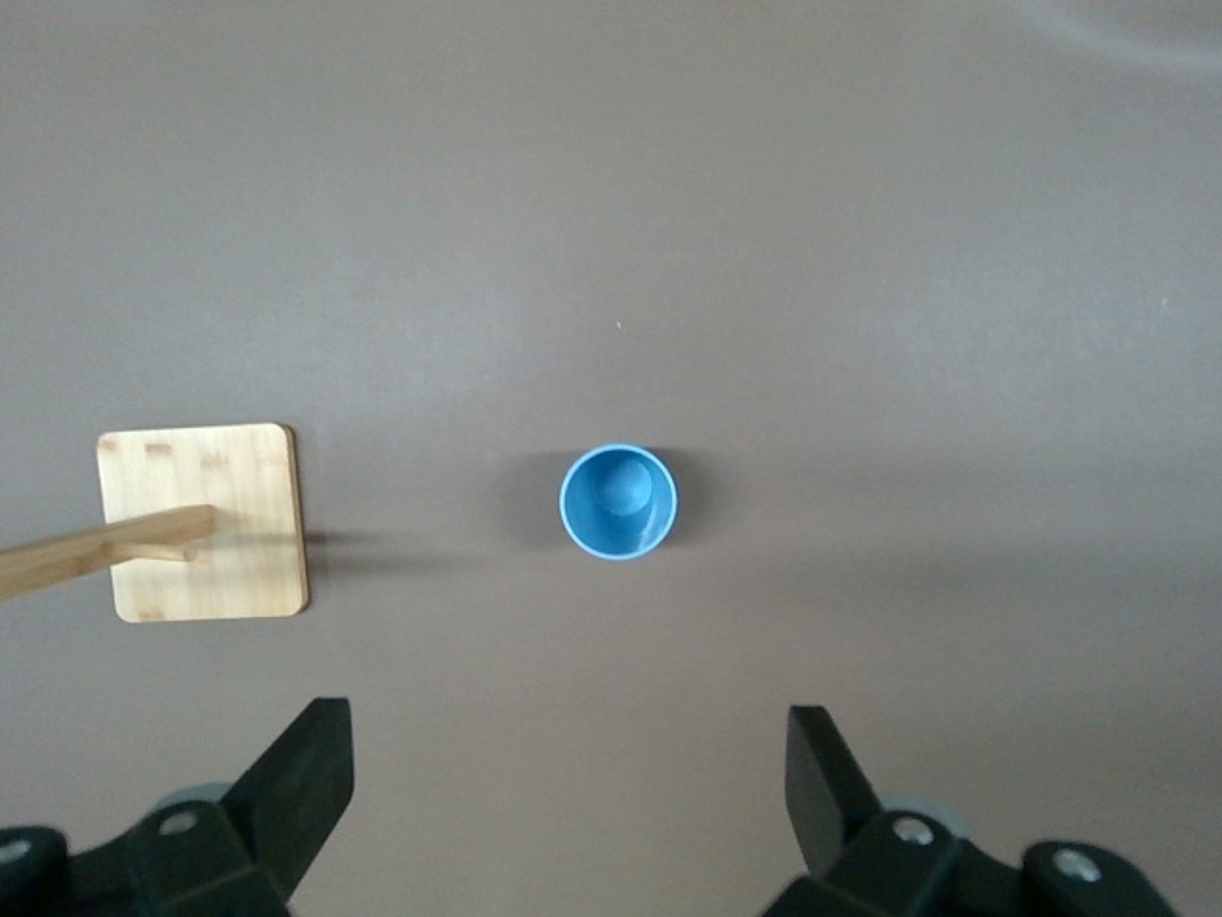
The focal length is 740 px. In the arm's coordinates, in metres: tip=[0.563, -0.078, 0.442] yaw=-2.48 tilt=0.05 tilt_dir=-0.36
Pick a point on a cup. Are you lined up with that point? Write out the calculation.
Cup: pixel (619, 505)
Spot straight below the gripper: (619, 523)
Gap right in the picture ≈ -0.001 m
Gap up in the picture ≈ 0.012 m
Picture right, in the arm's axes = (cos(yaw), sin(yaw)) = (cos(-2.48), sin(-2.48)) = (-0.789, -0.614)
Picture up, in the arm's axes = (-sin(yaw), cos(yaw)) = (0.614, -0.789)
Move = gap right * picture right + gap up * picture up = -0.001 * (-0.789, -0.614) + 0.012 * (0.614, -0.789) = (0.008, -0.009) m
New position = tip + move = (0.563, -0.078) + (0.008, -0.009) = (0.571, -0.087) m
Length of the move = sqrt(0.008^2 + (-0.009)^2) = 0.012 m
Lined up (within 0.02 m)? 0.012 < 0.02, so yes
